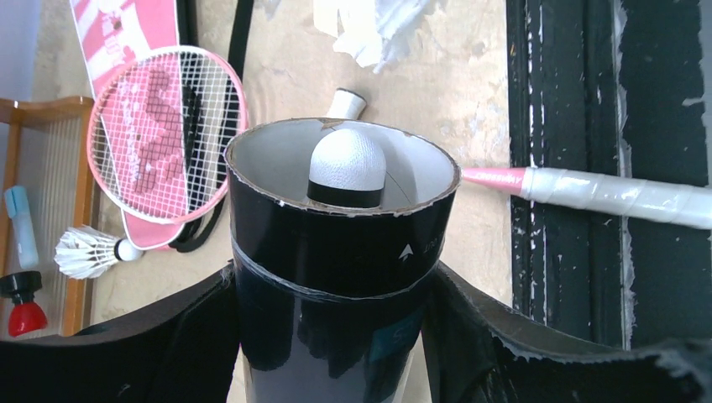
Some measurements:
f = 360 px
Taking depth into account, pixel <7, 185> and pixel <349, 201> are 65 cm apart.
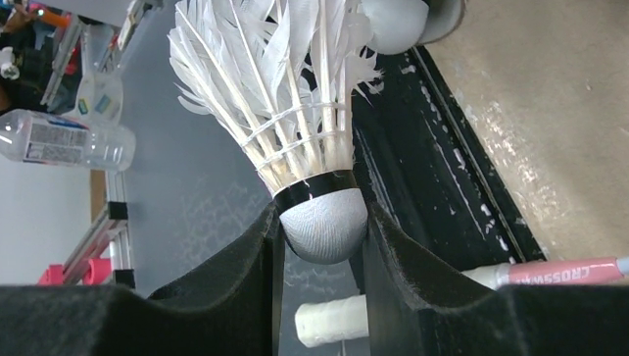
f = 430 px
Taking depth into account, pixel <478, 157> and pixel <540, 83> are 5 cm apart.
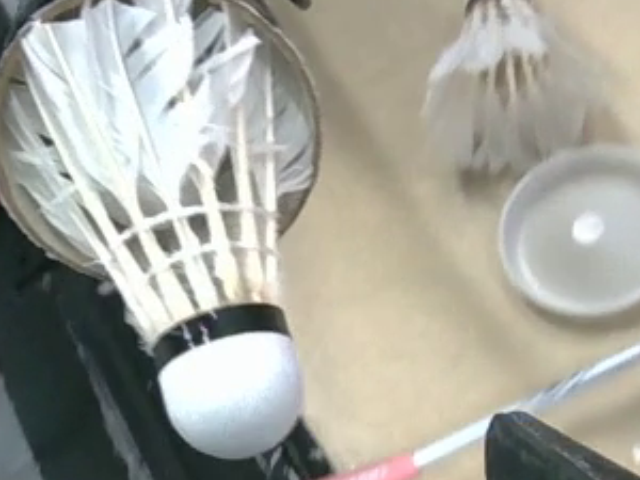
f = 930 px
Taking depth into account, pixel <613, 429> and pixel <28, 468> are 26 cm apart.
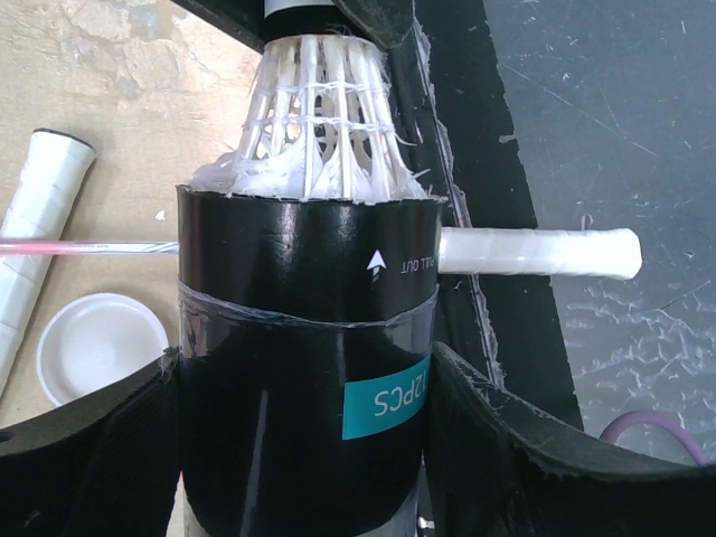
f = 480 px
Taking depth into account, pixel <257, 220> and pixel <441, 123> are 24 cm apart.
